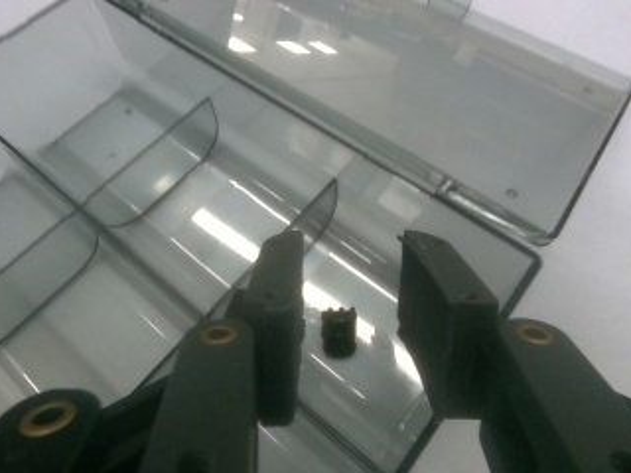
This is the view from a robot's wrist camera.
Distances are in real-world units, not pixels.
Please determine how far apart pixel (99,334) and pixel (44,22) are.
Approximately 0.112 m
How far off is pixel (184,81) from pixel (127,156)?
Approximately 0.041 m
How far are the small black castellated nut at (340,332) and pixel (332,156) from each other?
Approximately 0.065 m
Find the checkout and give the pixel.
I'd need a view that shows the checkout, and this one doesn't.
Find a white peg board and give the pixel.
I can't spot any white peg board.
Guess how far the curved divider at (322,211) is from the lens.
Approximately 0.143 m
